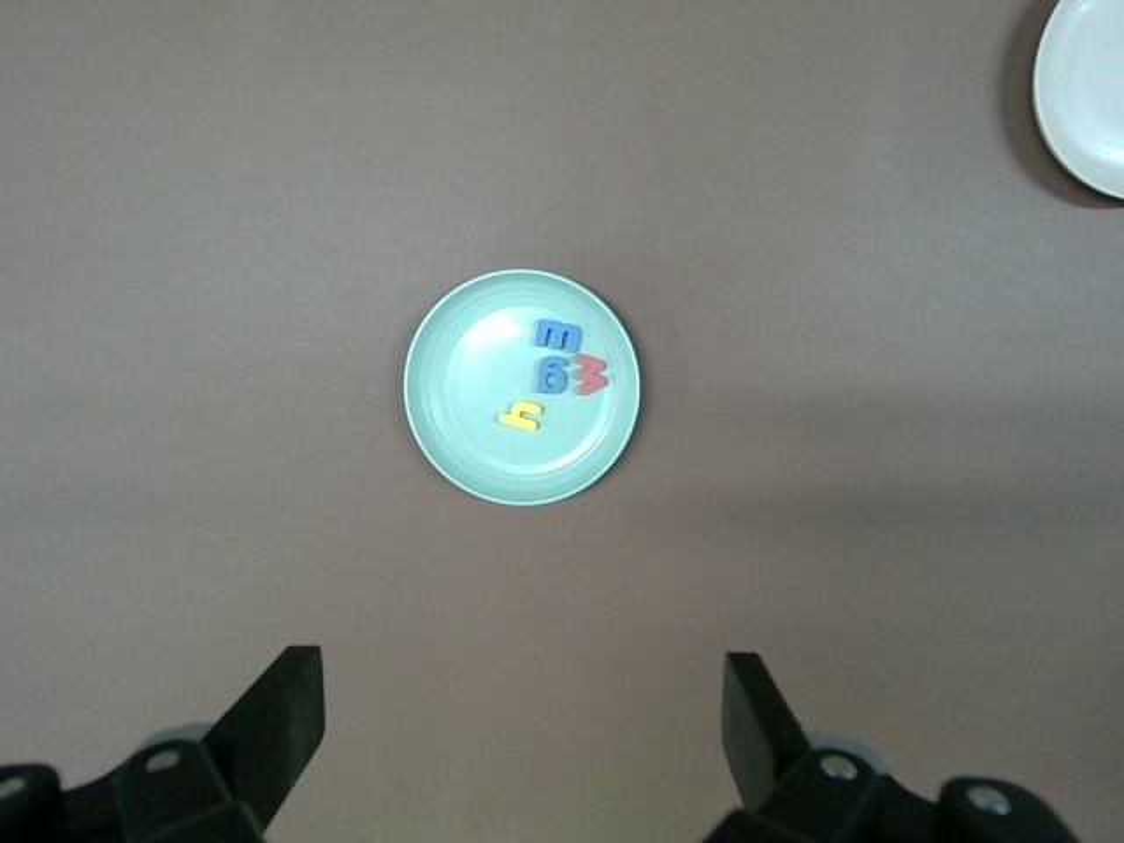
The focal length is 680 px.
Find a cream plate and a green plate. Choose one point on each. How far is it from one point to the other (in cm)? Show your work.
Cream plate: pixel (1093, 88), depth ≈ 53.5 cm
Green plate: pixel (461, 380), depth ≈ 59.6 cm
Gap in the image plane ≈ 55.6 cm
Depth gap = 59.6 - 53.5 = 6.1 cm
Straight-line distance = sqrt(gap in the image plane^2 + depth gap^2) = sqrt(55.6^2 + 6.1^2) = 55.9 cm
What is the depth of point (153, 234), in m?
0.590
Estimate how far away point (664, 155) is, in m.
0.565
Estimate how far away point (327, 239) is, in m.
0.585
